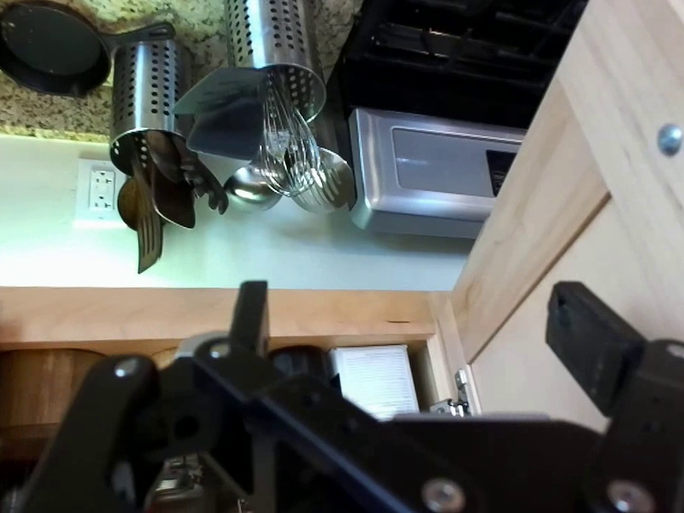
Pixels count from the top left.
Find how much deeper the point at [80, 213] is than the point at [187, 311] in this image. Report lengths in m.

Something like 0.331 meters.

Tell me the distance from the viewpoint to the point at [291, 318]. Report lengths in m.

Maybe 0.423 meters.

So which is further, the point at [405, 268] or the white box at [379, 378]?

The point at [405, 268] is farther.

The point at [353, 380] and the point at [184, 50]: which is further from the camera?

The point at [184, 50], it's more distant.

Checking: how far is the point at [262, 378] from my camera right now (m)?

0.103 meters or so.

